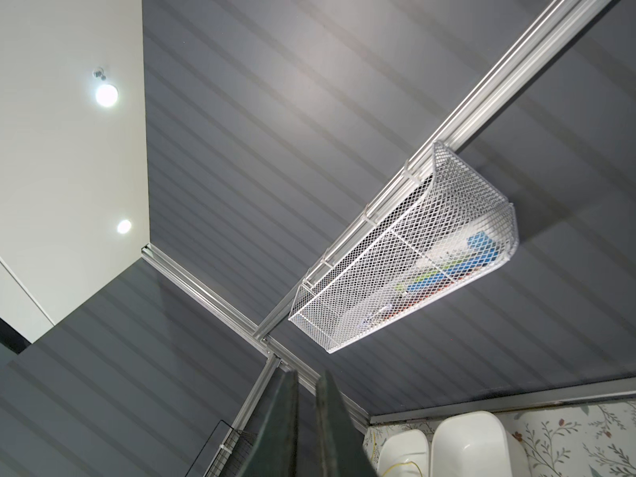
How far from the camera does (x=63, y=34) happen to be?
4.006 feet

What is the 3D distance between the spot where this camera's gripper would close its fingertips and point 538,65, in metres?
0.341

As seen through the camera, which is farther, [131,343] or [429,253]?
[131,343]

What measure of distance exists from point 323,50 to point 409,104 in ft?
0.424

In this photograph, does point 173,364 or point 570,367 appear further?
point 173,364

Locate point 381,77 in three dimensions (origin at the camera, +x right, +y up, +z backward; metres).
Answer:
(0.079, 0.189, -0.334)

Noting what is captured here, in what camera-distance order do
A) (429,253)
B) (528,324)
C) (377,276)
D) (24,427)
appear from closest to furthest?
(429,253) → (377,276) → (528,324) → (24,427)

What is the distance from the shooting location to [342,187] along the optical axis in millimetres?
454

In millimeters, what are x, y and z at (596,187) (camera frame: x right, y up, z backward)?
(319, 55, -317)

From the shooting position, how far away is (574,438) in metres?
0.442

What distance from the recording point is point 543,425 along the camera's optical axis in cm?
48.6

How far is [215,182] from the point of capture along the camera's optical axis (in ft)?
1.893

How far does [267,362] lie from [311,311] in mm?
527

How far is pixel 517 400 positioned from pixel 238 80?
0.767 meters

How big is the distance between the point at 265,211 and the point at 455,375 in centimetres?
55.6

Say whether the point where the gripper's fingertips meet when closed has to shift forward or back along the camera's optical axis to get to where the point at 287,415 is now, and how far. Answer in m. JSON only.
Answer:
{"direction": "back", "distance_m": 0.024}

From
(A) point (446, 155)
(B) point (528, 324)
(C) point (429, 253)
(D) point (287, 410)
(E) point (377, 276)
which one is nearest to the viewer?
(D) point (287, 410)

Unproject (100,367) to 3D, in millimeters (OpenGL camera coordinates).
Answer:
(-587, -324, -706)

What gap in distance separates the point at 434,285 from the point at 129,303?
0.876 metres

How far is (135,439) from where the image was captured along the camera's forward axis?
670 millimetres

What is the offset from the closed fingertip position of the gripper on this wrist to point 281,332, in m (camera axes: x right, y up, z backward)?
(-0.116, -0.237, -0.778)

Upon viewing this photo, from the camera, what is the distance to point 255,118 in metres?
0.441

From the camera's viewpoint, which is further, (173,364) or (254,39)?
(173,364)

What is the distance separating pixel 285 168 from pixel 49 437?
0.797 meters

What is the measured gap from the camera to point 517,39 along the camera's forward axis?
26.5cm

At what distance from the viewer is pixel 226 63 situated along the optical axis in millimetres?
403

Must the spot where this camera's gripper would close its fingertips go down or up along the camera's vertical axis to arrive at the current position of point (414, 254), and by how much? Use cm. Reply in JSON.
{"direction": "up", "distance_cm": 2.8}
